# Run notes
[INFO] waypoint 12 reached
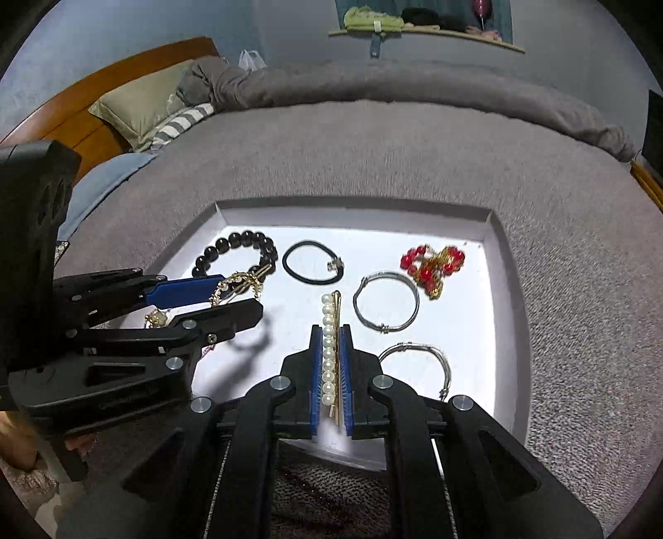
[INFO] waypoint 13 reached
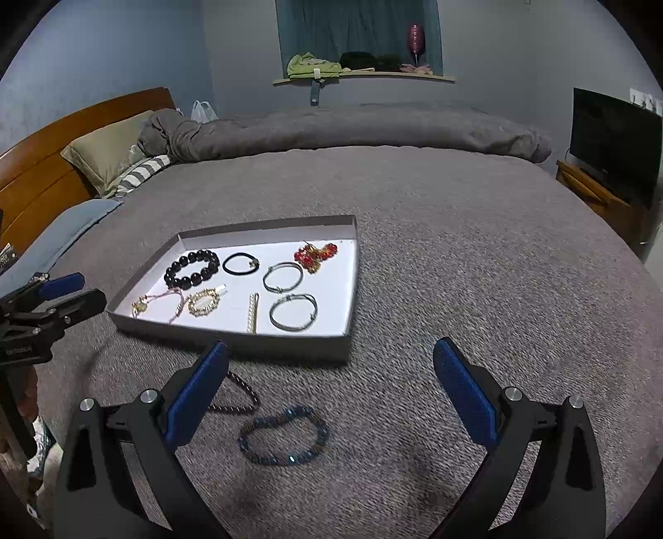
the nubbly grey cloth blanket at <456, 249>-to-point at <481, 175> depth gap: 20.9cm
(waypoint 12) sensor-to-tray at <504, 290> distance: 14.1cm
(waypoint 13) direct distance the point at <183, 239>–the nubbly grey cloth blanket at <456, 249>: 40.6cm
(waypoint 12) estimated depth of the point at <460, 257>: 18.1cm
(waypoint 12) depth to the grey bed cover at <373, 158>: 34.1cm
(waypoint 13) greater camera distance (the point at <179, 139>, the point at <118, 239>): The point at <179, 139>
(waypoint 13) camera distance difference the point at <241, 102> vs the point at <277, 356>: 174.3cm
